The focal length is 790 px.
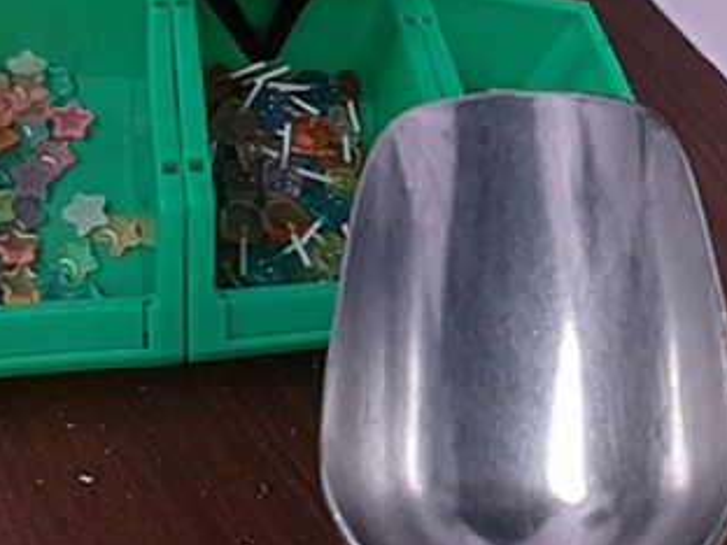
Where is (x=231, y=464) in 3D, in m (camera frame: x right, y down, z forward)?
(-0.058, 0.081, 0.331)

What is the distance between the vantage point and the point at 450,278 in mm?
130

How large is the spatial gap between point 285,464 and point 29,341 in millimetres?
121

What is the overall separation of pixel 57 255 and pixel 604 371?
0.938ft

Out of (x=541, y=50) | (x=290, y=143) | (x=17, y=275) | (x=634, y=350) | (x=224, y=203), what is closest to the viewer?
(x=634, y=350)

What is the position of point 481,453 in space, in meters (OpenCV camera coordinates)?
(0.017, 0.027, 0.114)

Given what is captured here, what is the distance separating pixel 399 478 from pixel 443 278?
3.6cm

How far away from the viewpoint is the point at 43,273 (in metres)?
0.336

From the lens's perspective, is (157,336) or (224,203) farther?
(224,203)

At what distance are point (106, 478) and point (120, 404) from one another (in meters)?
0.034

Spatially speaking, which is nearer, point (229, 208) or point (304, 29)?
point (229, 208)

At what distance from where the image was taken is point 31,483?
30.3 cm

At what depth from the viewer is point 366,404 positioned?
0.367ft

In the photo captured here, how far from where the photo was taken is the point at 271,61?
0.405 meters

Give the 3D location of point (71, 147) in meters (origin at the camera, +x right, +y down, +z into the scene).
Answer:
(-0.144, -0.059, 0.367)

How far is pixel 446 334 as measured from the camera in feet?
0.410

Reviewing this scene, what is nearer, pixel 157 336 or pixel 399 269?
pixel 399 269

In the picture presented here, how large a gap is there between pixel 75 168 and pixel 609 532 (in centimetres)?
32.3

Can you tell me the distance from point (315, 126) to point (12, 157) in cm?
15.4

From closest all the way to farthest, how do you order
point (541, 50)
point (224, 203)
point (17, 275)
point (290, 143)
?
point (17, 275) < point (224, 203) < point (290, 143) < point (541, 50)

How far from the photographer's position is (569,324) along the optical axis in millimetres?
124

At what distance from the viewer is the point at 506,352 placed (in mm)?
123

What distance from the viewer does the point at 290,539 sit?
0.320 metres
